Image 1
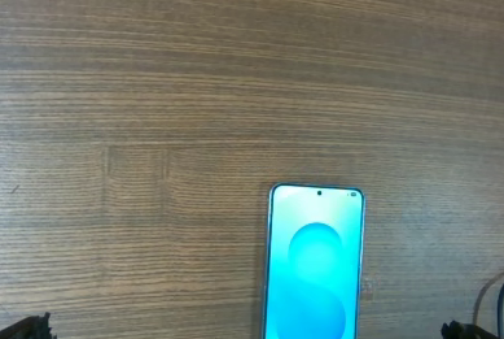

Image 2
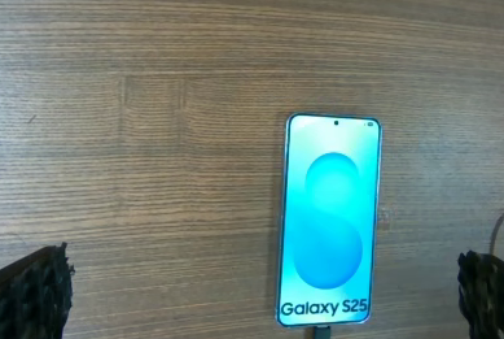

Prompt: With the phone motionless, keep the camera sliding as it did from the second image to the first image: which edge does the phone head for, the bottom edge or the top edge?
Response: the bottom edge

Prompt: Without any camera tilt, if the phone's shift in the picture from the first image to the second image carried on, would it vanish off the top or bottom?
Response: top

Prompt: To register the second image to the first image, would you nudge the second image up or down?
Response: down

